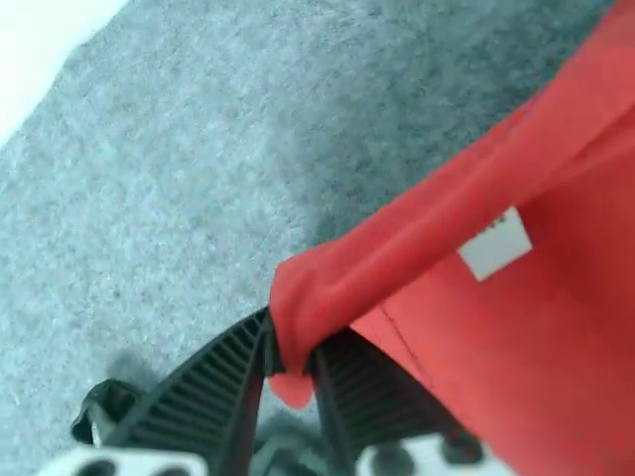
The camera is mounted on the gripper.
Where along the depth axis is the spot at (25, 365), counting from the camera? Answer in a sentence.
It's 280 millimetres away.
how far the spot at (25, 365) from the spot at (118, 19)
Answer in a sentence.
I'd say 215 millimetres.
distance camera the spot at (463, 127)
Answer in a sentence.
It's 191 millimetres away.
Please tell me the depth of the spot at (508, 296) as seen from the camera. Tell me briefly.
Depth: 176 millimetres.
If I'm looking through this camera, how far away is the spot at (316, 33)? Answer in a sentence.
Its depth is about 212 millimetres.
